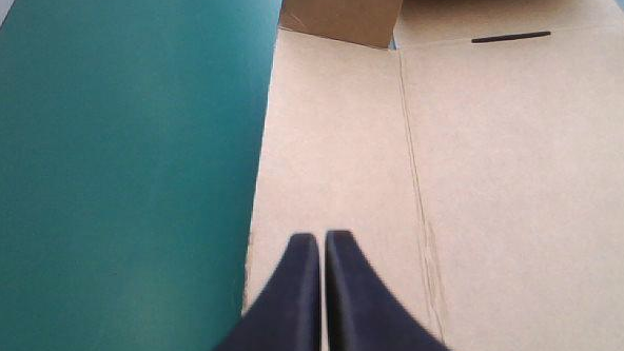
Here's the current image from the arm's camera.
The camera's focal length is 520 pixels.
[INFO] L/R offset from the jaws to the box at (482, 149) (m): right by 0.11
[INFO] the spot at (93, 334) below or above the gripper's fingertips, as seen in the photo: below
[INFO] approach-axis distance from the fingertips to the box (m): 0.22
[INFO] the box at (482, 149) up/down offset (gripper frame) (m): down by 0.06
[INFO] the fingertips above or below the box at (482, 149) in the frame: below
